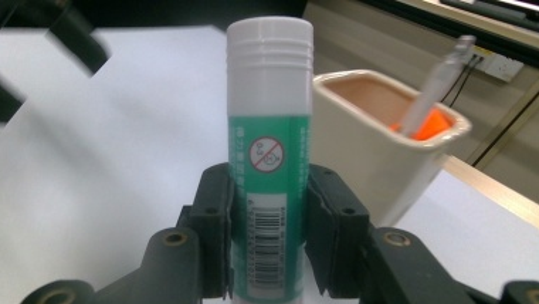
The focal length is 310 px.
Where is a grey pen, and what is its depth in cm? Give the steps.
Location: (437, 85)
Endpoints: (427, 78), (446, 91)
Size in the image = √((446 − 427)² + (91 − 78)²) = 23 px
Actual size ≈ 1.2 cm
Distance from the camera = focal length × actual size ÷ size in the image = 310 × 1.2 ÷ 23 = 16.2 cm
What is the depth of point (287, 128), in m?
0.09
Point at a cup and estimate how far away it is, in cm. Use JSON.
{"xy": [379, 152], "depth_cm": 15.4}
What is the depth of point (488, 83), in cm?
113.5
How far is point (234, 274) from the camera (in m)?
0.10
